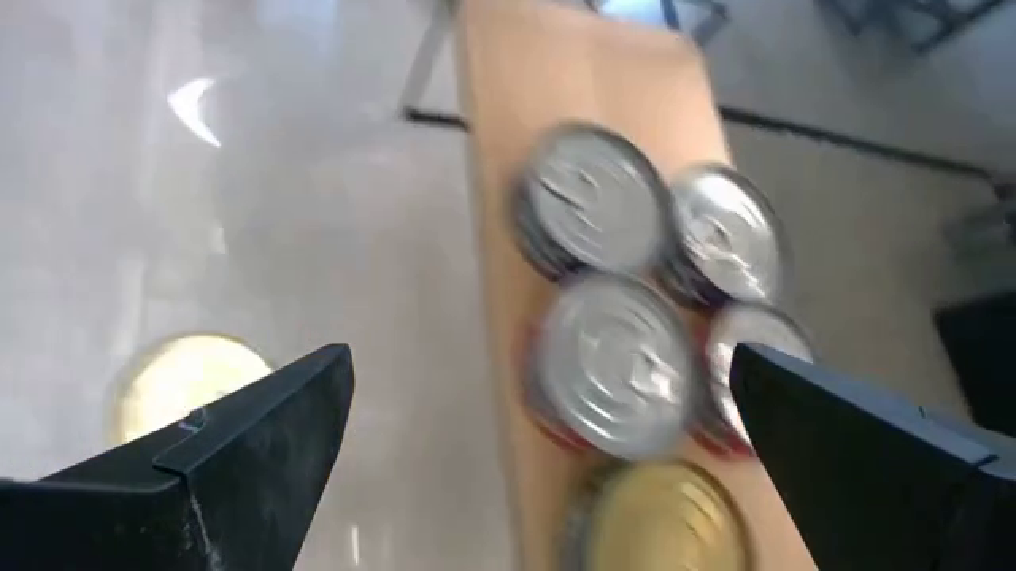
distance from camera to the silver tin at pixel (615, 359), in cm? Depth: 23.8 cm.
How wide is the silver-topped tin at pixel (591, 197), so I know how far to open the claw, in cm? Around 8.7 cm across.
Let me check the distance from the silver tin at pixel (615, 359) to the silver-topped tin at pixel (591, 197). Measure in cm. That's roughly 8.5 cm.
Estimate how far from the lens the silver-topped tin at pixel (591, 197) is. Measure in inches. 10.5 in.
